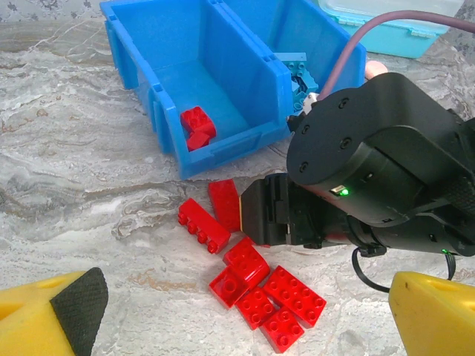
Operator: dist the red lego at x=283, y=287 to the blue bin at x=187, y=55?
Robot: Roughly 395 mm.
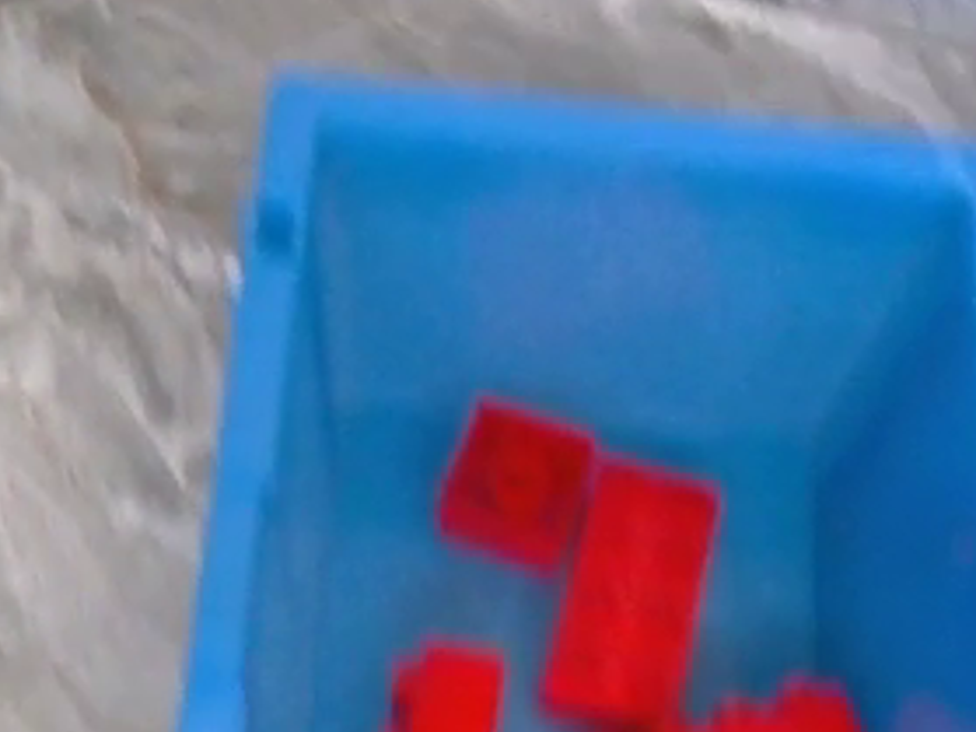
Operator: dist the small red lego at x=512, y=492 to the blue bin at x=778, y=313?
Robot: Roughly 76 mm.
